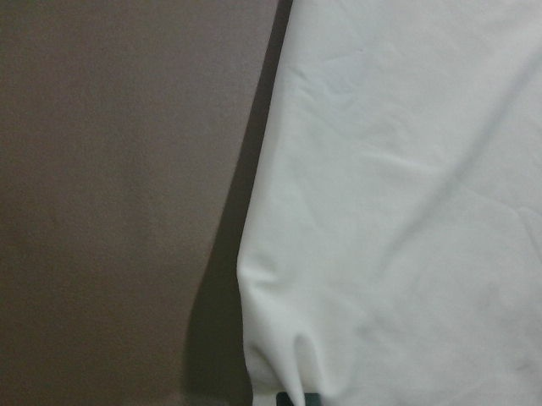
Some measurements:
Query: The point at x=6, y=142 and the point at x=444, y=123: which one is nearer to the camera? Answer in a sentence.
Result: Comparing the point at x=6, y=142 and the point at x=444, y=123, the smaller distance from the camera belongs to the point at x=6, y=142.
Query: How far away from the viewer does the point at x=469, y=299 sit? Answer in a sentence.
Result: The estimated depth of the point at x=469, y=299 from the camera is 22.8 cm.
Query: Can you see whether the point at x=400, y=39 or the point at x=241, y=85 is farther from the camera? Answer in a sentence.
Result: Comparing how far the point at x=400, y=39 and the point at x=241, y=85 are from the camera, the farther is the point at x=400, y=39.
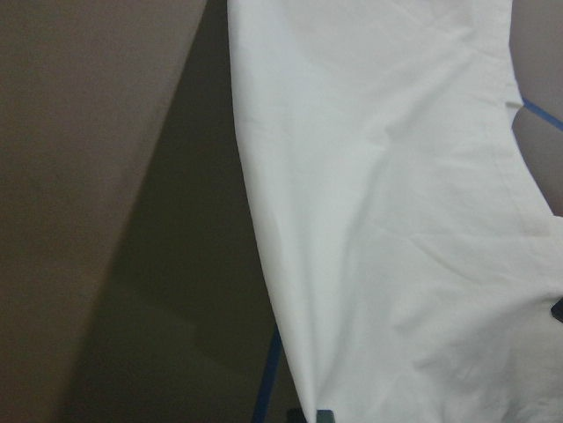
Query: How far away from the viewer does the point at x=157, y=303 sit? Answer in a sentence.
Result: The estimated depth of the point at x=157, y=303 from the camera is 26.6 cm.
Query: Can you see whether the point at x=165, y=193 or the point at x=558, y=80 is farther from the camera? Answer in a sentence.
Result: Comparing how far the point at x=165, y=193 and the point at x=558, y=80 are from the camera, the farther is the point at x=558, y=80.
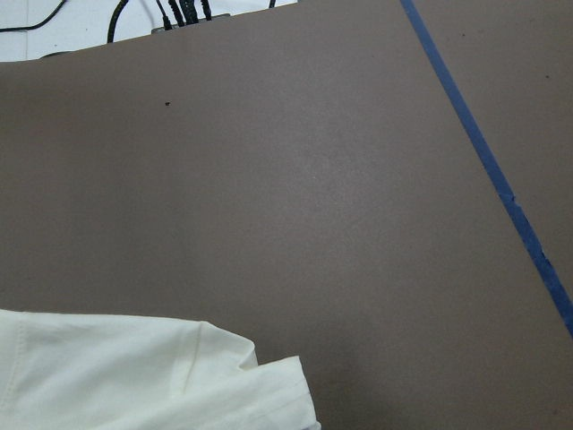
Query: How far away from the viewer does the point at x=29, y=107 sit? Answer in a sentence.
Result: The estimated depth of the point at x=29, y=107 from the camera is 32.8 cm.
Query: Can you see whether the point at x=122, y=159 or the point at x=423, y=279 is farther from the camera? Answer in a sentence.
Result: Comparing how far the point at x=122, y=159 and the point at x=423, y=279 are from the camera, the farther is the point at x=122, y=159.
